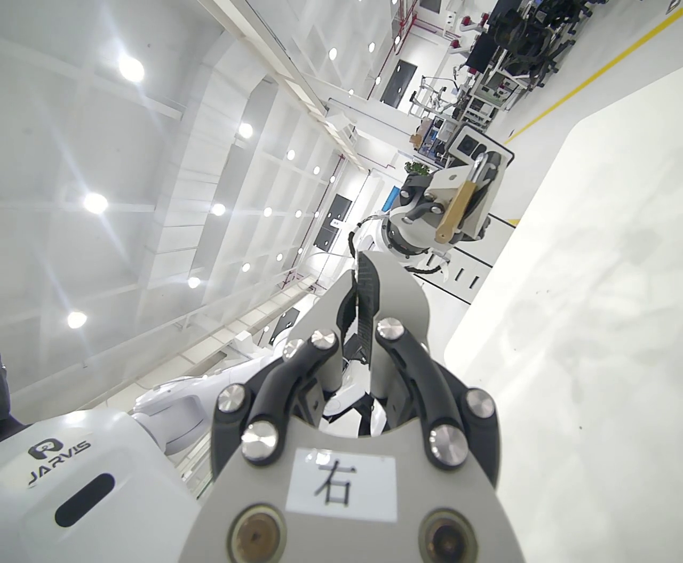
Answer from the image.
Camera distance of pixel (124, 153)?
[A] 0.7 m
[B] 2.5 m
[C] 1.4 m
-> [B] 2.5 m
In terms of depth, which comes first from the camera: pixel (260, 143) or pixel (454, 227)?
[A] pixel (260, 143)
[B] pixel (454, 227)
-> [B] pixel (454, 227)
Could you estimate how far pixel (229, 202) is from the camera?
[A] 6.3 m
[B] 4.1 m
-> [B] 4.1 m
